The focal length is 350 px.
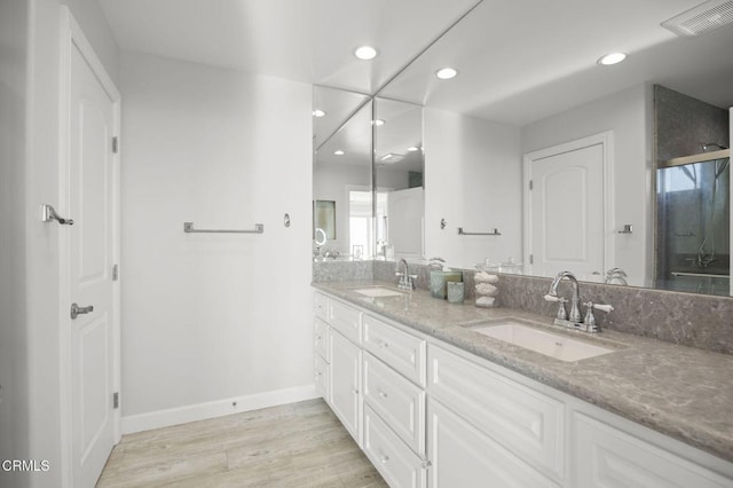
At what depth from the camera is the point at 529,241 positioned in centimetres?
153

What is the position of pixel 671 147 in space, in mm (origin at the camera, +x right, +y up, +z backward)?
(877, 278, -1019)

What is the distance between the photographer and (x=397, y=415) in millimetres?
1480

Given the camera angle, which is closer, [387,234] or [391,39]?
[391,39]

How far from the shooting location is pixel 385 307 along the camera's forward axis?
5.39 ft

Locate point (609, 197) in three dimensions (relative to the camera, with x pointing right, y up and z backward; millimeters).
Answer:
(822, 157, -1198)

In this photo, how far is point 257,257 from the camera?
8.25 feet

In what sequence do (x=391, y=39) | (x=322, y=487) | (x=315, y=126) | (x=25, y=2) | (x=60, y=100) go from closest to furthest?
1. (x=25, y=2)
2. (x=60, y=100)
3. (x=322, y=487)
4. (x=391, y=39)
5. (x=315, y=126)

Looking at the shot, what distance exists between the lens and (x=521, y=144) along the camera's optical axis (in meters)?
1.52

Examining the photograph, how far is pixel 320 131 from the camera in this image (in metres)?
2.76

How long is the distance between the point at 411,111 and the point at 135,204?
6.25 ft

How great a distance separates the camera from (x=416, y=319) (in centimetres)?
140

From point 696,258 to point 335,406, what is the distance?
1.90 metres

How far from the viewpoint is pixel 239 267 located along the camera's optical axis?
247 cm

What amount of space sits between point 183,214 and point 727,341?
260cm

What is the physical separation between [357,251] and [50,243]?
6.44 feet

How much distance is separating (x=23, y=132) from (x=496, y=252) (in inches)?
72.9

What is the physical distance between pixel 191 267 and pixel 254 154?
89 centimetres

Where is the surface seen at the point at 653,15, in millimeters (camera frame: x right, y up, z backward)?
(883, 703, -1092)

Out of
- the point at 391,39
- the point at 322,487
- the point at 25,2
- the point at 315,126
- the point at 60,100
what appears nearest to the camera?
the point at 25,2

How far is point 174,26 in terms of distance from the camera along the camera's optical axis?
6.48 ft

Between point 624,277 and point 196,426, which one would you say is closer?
point 624,277
